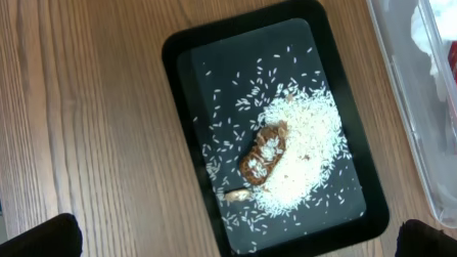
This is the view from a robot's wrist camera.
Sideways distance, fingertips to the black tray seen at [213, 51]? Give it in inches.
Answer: Left by 1.3 inches.
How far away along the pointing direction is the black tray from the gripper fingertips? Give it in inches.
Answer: 12.5 inches.
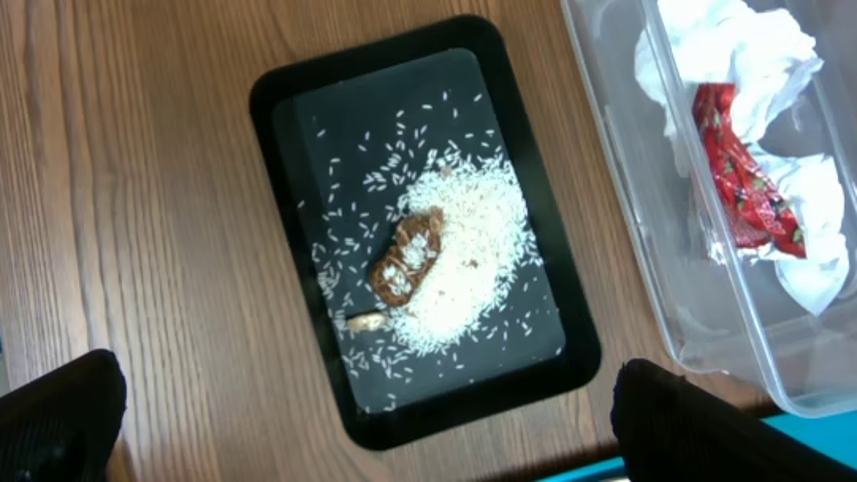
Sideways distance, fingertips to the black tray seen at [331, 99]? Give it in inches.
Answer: Left by 1.2 inches.
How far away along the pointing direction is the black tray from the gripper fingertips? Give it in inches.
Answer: 12.6 inches.
